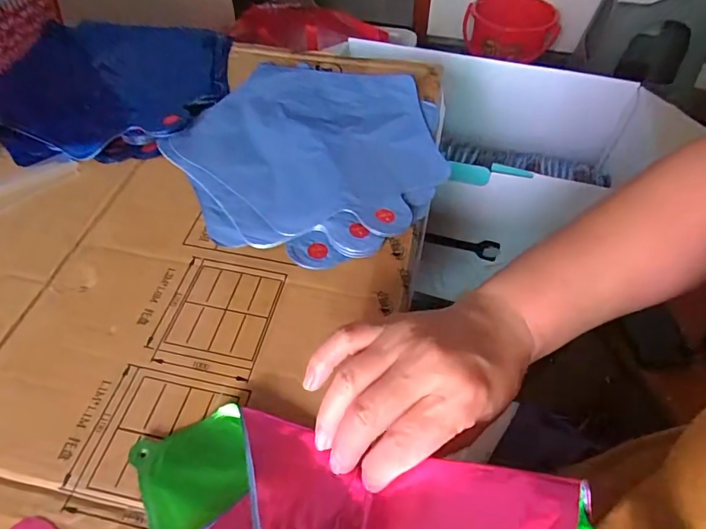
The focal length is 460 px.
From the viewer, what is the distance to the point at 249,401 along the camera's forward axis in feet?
0.91

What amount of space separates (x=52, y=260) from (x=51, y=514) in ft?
0.58

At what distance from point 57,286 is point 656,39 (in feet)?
6.99

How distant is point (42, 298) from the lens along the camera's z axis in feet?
1.05

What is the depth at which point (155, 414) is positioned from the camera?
27.2 cm

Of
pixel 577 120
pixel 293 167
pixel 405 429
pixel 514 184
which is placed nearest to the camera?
pixel 405 429

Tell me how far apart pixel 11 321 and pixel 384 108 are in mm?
356

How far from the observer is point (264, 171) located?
39.5 cm

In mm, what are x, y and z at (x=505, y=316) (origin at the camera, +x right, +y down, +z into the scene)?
(89, 30, 268)

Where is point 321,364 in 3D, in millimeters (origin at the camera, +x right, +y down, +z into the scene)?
(-17, 53, 244)

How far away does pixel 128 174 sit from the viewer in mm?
401

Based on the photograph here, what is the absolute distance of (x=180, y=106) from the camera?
43.0 cm

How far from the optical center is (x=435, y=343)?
0.757ft

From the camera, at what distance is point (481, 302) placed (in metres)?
0.27

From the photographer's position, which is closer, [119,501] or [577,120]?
[119,501]

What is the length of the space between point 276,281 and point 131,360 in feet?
0.35

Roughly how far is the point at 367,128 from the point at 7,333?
32.3 cm

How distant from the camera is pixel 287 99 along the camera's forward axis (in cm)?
46.7

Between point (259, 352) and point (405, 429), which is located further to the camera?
point (259, 352)

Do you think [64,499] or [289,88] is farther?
[289,88]

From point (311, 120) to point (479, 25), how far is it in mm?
1779

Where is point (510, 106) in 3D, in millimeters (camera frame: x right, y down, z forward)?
(253, -255, 741)

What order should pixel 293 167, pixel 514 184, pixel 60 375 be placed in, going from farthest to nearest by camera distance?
pixel 514 184 > pixel 293 167 > pixel 60 375
